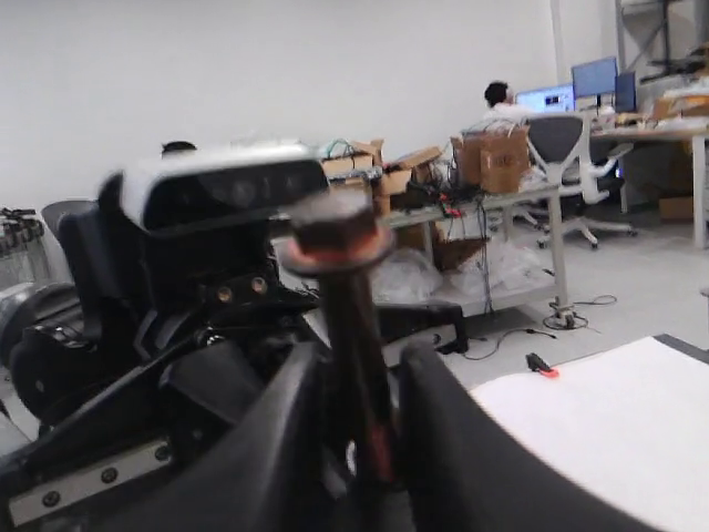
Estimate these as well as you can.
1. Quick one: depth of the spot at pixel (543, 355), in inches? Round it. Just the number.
93
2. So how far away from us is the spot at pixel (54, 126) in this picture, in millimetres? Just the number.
3363
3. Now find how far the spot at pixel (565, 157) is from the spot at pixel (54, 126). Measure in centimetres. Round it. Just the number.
316
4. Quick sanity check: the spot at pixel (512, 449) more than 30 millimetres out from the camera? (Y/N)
Y
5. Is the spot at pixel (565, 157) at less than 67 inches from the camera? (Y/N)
N
